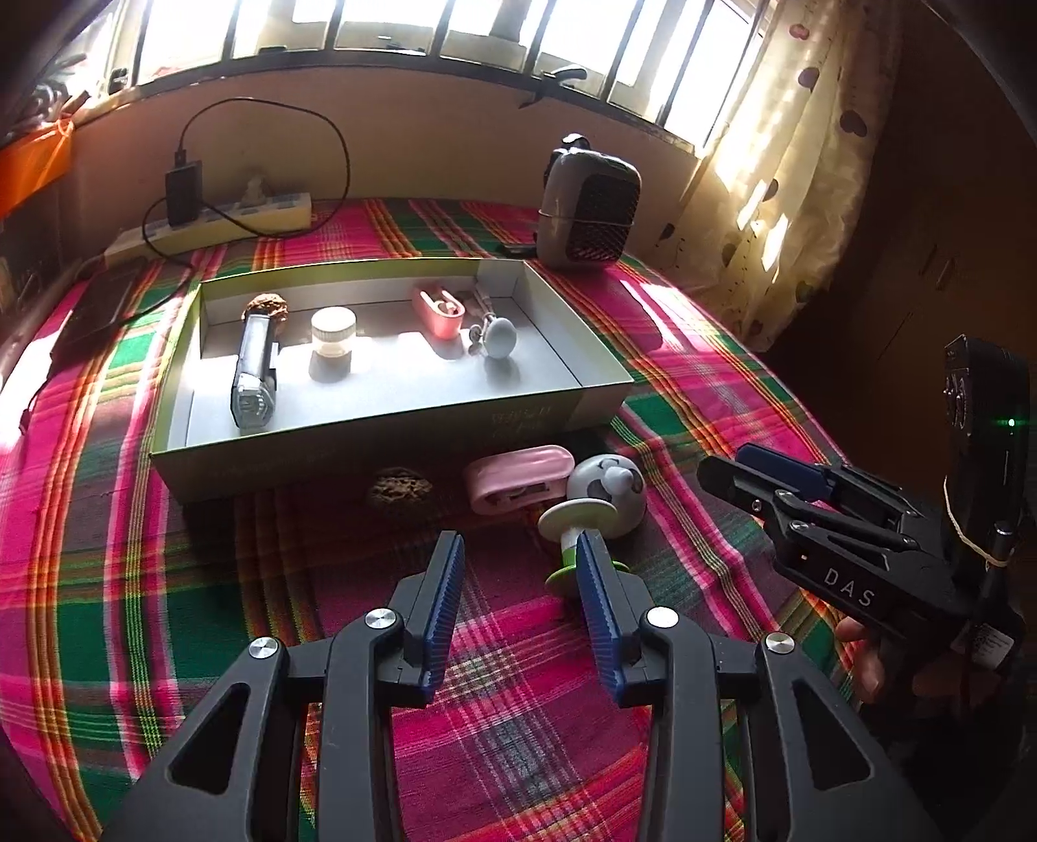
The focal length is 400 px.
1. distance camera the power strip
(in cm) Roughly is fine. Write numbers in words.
Twenty-eight centimetres
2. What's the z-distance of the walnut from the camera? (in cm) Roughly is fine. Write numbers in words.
Nineteen centimetres
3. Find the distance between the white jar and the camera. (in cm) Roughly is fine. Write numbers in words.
Twenty centimetres
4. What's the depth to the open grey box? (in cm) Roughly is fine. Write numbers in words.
Seventeen centimetres
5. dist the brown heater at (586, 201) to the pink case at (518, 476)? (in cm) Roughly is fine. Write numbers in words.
Thirty centimetres
